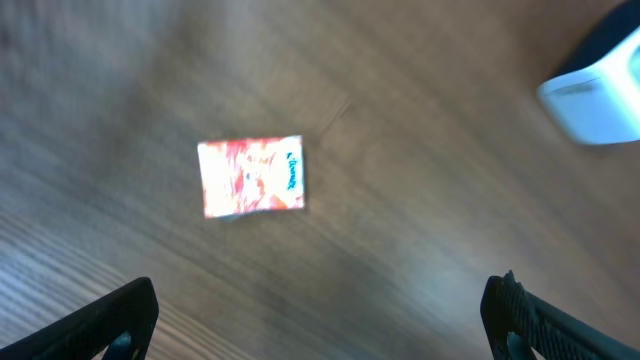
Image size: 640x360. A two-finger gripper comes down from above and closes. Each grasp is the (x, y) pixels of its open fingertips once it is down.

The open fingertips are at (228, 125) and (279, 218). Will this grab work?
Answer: Yes

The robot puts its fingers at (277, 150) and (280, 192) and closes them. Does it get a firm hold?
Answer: No

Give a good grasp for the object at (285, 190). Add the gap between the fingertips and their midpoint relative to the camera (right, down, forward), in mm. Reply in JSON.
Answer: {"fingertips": [[248, 125], [257, 217]], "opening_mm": 71, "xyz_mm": [-52, -6, 250]}

